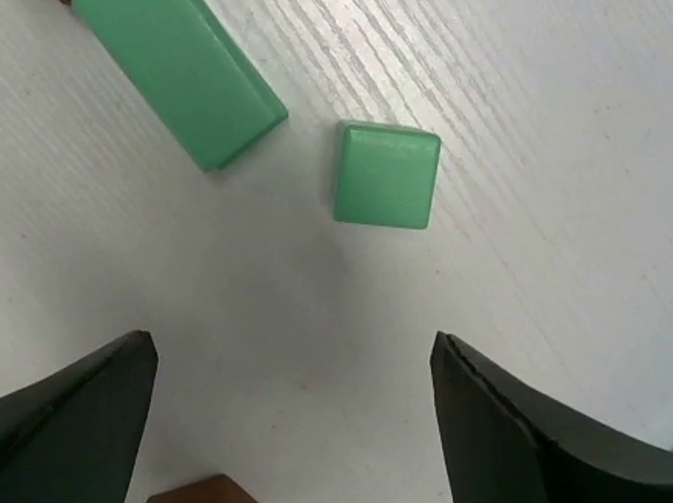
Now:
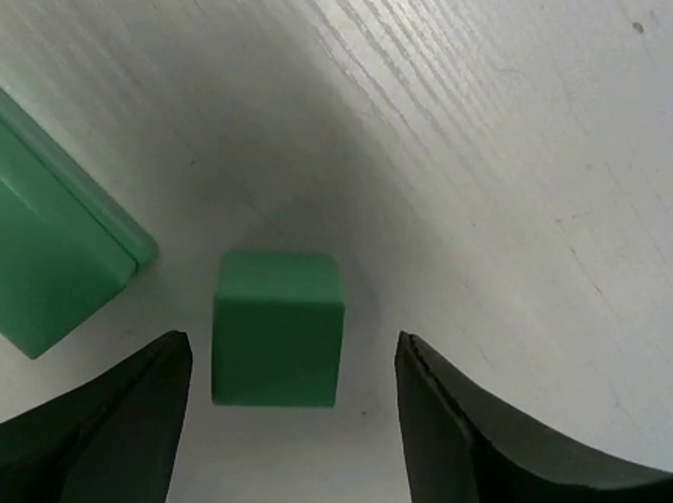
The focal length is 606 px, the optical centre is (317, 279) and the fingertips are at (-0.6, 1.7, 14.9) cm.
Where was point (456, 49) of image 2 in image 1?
out of view
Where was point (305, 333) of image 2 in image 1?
[408, 173]
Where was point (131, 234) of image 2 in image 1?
[273, 98]
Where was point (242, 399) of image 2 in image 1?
[356, 219]
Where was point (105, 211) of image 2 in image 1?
[256, 77]
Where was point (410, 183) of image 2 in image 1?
[482, 73]
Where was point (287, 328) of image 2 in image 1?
[395, 162]
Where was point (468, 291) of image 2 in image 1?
[525, 167]
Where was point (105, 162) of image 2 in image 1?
[253, 47]
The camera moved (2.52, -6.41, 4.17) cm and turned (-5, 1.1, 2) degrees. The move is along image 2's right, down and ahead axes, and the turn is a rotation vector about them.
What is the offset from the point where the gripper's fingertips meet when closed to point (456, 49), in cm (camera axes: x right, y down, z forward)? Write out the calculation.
Match in image 1: out of view, so can't triangulate
Depth: about 14.4 cm
Right of the camera = (x - centre x) * depth / focal length = (456 - 317) * 14.4 / 606 = 3.3 cm
Down from the camera = (y - centre y) * depth / focal length = (49 - 279) * 14.4 / 606 = -5.5 cm
From the fingertips = (right, down, depth) - fingertips = (3.3, -5.5, 14.4) - (-0.6, 1.7, 14.9) = (3.9, -7.2, -0.5) cm
If I closed now, would that point be between the fingertips? no
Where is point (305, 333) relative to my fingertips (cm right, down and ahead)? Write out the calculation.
Match in image 1: (408, 173)
Lens distortion: small
With the camera's turn undone = (408, 173) rotated by (5, -1.1, -2) degrees = (393, 115)
Disparity in y = 115 - 333 = -218 px
Pixels from centre = 115 - 279 = -164 px
Depth = (focal length * move down - pixels from centre * move ahead) / disparity = (606 * (-6.41) - (-164) * 4.17) / (-218) = (-3884.46 - (-683.88)) / (-218) = -3200.58 / (-218) = 14.7 cm
Right of the camera = (x - centre x) * depth / focal length = (305 - 317) * 14.7 / 606 = -0.3 cm
Down from the camera = (y - centre y) * depth / focal length = (333 - 279) * 14.7 / 606 = 1.3 cm
From the fingertips = (right, down, depth) - fingertips = (-0.3, 1.3, 14.7) - (-0.6, 1.7, 14.9) = (0.3, -0.4, -0.2) cm
If I closed now, would that point be between the fingertips? yes
